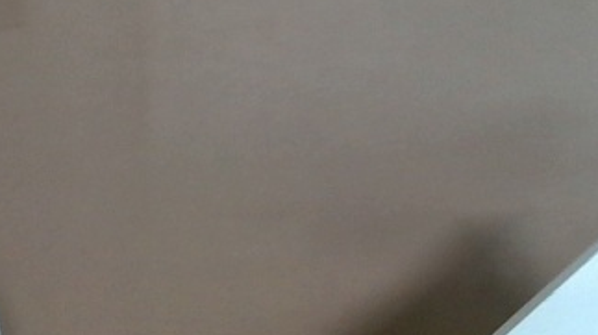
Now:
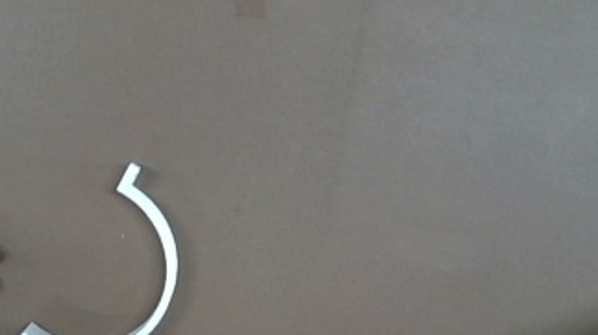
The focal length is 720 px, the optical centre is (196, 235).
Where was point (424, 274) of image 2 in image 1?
[260, 266]
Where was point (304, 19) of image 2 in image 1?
[73, 20]
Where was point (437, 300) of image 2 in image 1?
[278, 288]
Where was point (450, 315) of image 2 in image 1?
[294, 300]
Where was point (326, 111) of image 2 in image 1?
[121, 118]
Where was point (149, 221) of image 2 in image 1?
out of view
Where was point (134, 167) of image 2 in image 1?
out of view
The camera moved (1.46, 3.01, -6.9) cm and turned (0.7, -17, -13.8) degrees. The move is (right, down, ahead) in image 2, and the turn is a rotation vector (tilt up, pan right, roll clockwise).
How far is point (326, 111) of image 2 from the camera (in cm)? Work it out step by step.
Same point in image 1: (121, 118)
Lens distortion: small
Without the rotation = (121, 118) rotated by (-0.7, 17, 13.8) degrees = (364, 136)
Shift in x = 364 - 326 = 38 px
Pixels from centre = 364 - 196 = 168 px
Depth = (focal length * move right - pixels from centre * move ahead) / shift = (720 * 1.46 - 168 * (-6.9)) / 38 = (1051.2 - (-1159.2)) / 38 = 2210.4 / 38 = 58.2 cm
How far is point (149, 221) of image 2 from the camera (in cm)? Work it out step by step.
Same point in image 1: out of view, so can't triangulate
Depth by eye: about 61.1 cm
